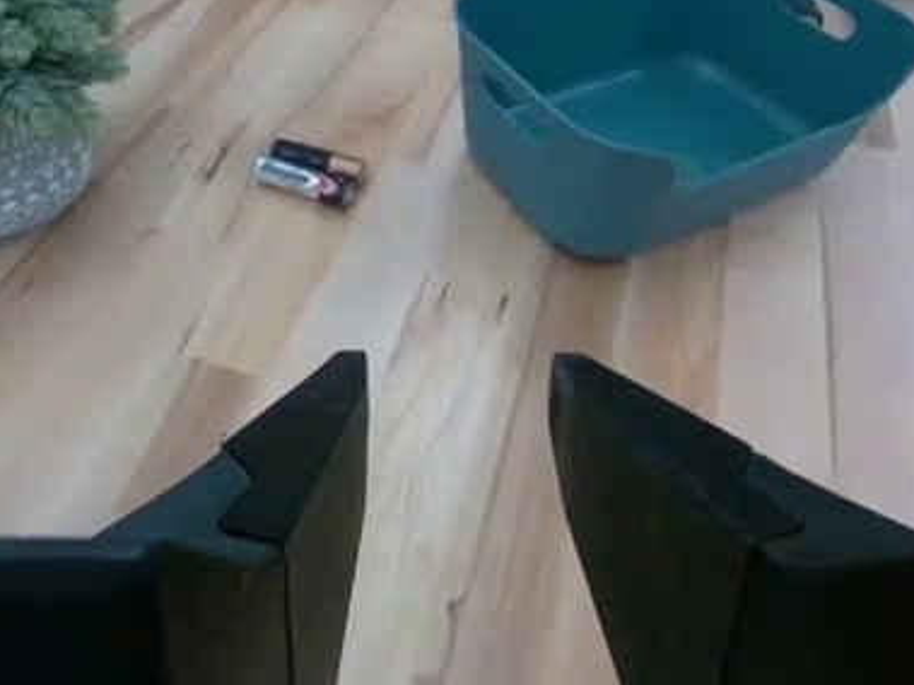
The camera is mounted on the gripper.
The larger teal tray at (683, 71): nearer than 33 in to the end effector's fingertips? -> yes
